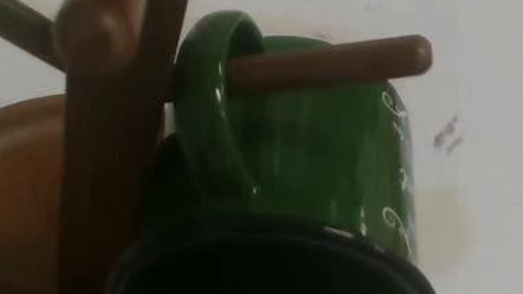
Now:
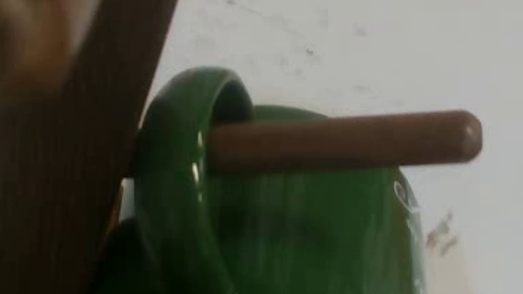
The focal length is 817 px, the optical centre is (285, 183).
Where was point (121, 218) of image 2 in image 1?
[165, 134]
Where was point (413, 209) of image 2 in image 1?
[401, 113]
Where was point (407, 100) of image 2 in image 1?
[414, 16]
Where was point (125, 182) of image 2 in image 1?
[167, 105]
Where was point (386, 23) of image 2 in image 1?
out of view
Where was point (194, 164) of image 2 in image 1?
[217, 89]
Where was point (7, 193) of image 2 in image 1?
[81, 118]
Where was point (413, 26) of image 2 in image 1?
out of view
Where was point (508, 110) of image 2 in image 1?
[510, 18]
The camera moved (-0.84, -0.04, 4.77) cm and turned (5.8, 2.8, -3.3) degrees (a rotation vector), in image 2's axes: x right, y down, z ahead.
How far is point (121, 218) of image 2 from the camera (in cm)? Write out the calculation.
Match in image 1: (165, 134)
Lens distortion: small
With the camera's turn undone = (165, 134) rotated by (-5.8, -2.8, 3.3) degrees = (125, 209)
Disparity in y = 209 - 218 = -9 px, too small to triangulate
Estimated depth ≈ 16.9 cm
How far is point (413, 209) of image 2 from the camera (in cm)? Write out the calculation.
Match in image 1: (401, 113)
Lens distortion: small
With the camera's turn undone = (401, 113) rotated by (-5.8, -2.8, 3.3) degrees = (362, 202)
Disparity in x = 362 - 413 = -51 px
Pixels from centre = 362 - 285 = 77 px
Depth = (focal length * move right - pixels from centre * move ahead) / disparity = (817 * (-0.84) - 77 * 4.77) / (-51) = (-686.28 - 367.29) / (-51) = -1053.57 / (-51) = 20.7 cm
